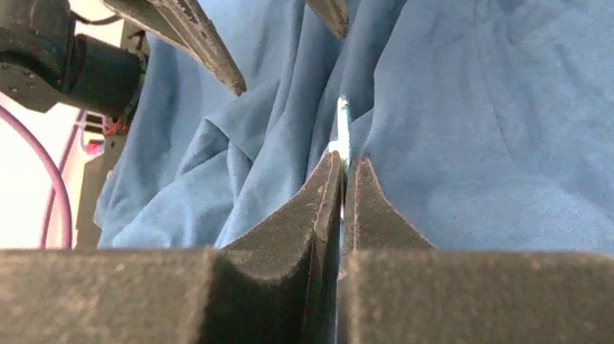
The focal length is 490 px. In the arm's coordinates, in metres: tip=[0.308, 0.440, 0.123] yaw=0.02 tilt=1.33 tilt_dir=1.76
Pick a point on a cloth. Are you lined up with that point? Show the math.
Cloth: pixel (578, 60)
Spot straight below the gripper: (468, 213)
Error right in the image ~ 0.054 m
Error up in the image ~ 0.066 m
Image right, in the arm's axes = (cos(yaw), sin(yaw)) = (cos(0.02), sin(0.02)) = (1.000, 0.020)
Image up, in the arm's axes = (-sin(yaw), cos(yaw)) = (-0.020, 1.000)
Move = error right * image right + error up * image up = 0.054 * (1.000, 0.020) + 0.066 * (-0.020, 1.000) = (0.053, 0.067) m
Target = tip + move = (0.308, 0.440) + (0.053, 0.067) = (0.361, 0.507) m
Distance to move = sqrt(0.053**2 + 0.067**2) = 0.085 m
Lined up (within 0.02 m)? 0.085 >= 0.02, so no
